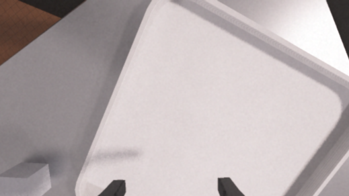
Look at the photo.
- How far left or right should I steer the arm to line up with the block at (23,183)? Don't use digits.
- Left: eighteen centimetres.
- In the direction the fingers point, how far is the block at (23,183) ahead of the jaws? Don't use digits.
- Seven centimetres.
